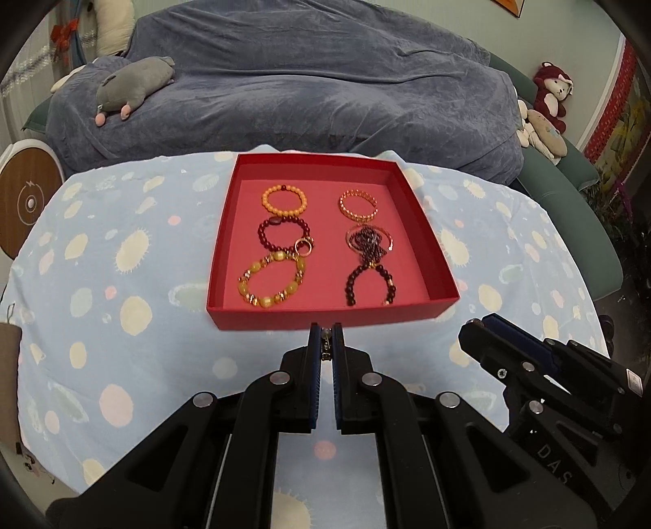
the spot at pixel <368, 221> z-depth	33.7 centimeters.
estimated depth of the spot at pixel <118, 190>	30.9 centimeters.
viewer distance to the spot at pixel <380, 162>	35.6 centimeters.
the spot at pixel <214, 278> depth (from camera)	21.0 centimeters.
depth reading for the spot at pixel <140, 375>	17.7 centimeters.
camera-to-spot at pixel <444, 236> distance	33.2 centimeters.
